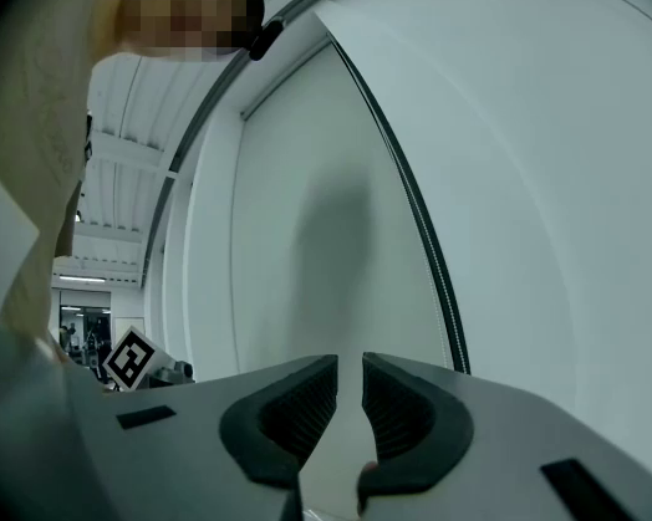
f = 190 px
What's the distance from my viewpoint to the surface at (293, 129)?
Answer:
The distance between the lens and the surface at (293, 129) is 28.9 inches.
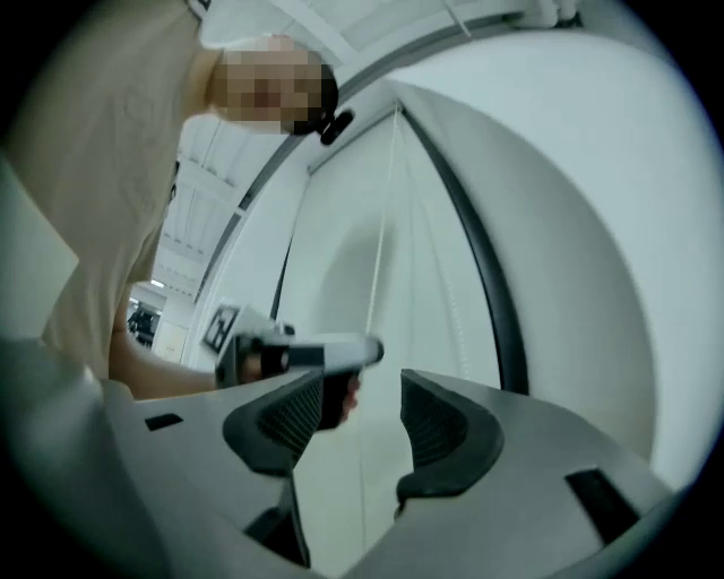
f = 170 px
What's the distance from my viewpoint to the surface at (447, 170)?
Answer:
The distance between the lens and the surface at (447, 170) is 14.1 inches.
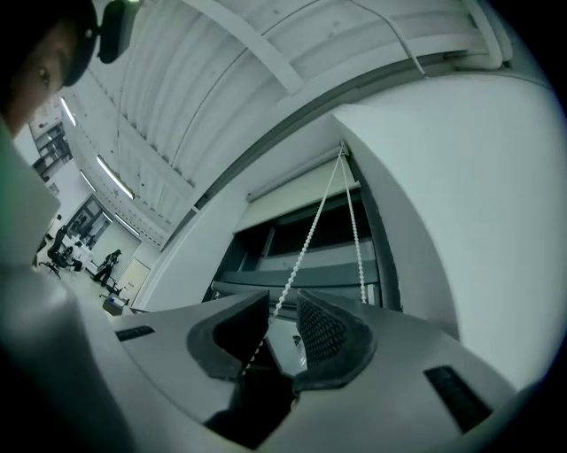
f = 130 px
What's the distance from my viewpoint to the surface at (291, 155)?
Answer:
The distance between the lens and the surface at (291, 155) is 30.4 inches.
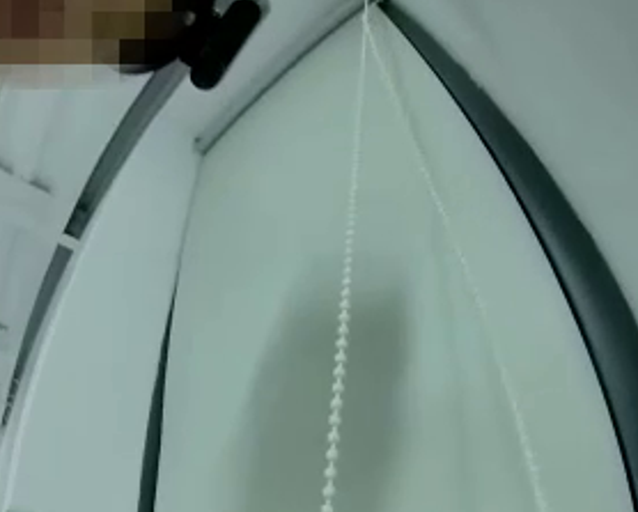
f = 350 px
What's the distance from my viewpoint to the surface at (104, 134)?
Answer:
The distance between the lens and the surface at (104, 134) is 53.1 inches.
